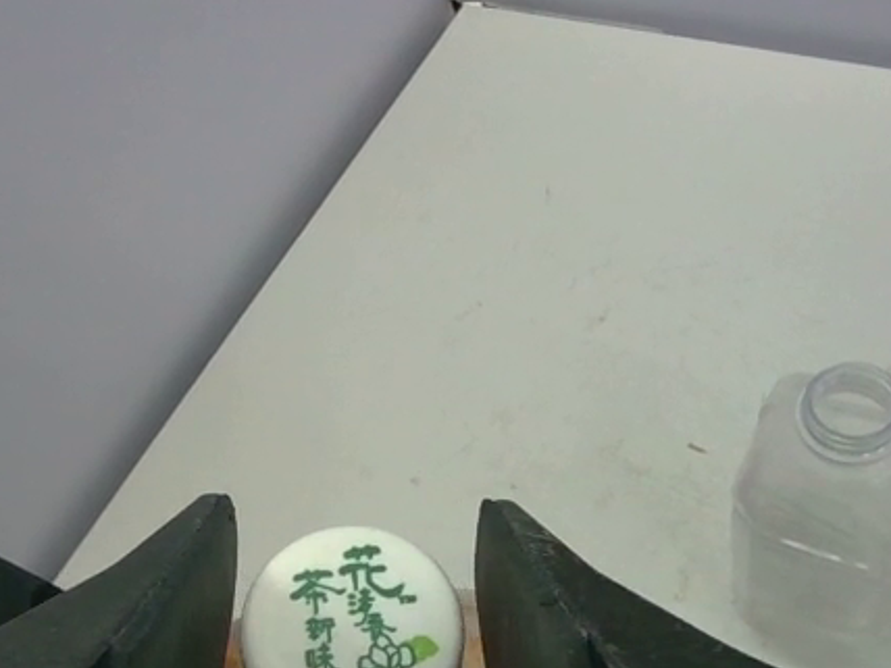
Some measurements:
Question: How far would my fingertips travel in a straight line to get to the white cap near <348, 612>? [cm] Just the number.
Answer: 3.2

